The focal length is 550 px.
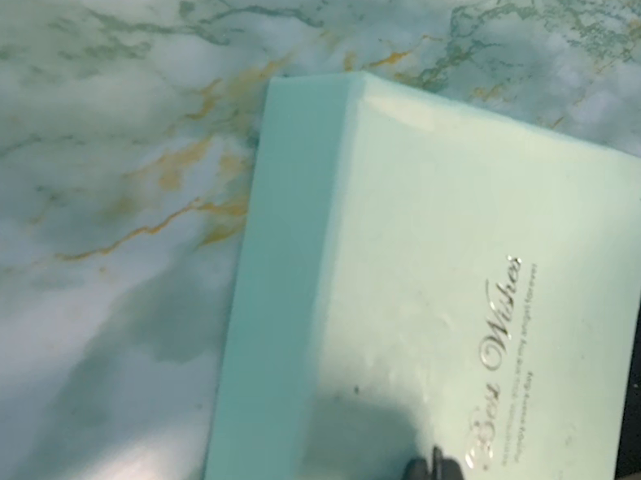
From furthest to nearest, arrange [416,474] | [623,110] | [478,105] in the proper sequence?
[623,110], [478,105], [416,474]

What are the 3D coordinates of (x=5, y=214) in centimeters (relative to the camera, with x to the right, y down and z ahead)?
(-4.9, -0.5, 9.6)

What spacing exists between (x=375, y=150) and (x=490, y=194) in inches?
1.07

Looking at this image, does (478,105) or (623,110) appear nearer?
(478,105)

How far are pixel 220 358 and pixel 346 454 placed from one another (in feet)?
0.117

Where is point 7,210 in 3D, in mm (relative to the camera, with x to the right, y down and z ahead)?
(-48, -5, 96)

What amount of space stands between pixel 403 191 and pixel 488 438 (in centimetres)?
5.2

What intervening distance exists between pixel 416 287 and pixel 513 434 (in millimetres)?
42

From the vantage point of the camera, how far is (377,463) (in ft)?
0.315

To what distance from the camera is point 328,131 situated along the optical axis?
8.8 cm

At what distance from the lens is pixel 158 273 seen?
10.9 cm

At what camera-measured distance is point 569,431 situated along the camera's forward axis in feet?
0.397

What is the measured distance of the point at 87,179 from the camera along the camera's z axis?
10.1 centimetres

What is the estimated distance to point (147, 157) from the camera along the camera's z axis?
0.343ft

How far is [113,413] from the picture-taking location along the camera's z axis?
10.9cm

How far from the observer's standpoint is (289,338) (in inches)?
3.67

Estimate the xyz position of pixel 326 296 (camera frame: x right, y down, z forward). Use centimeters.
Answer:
(0.2, 0.8, 8.7)

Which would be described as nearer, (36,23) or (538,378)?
(36,23)

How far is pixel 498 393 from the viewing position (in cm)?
10.8

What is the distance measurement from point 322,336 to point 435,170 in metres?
0.032

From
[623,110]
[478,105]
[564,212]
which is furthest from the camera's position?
[623,110]

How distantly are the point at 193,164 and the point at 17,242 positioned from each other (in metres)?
0.030

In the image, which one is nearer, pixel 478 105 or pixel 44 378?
pixel 44 378
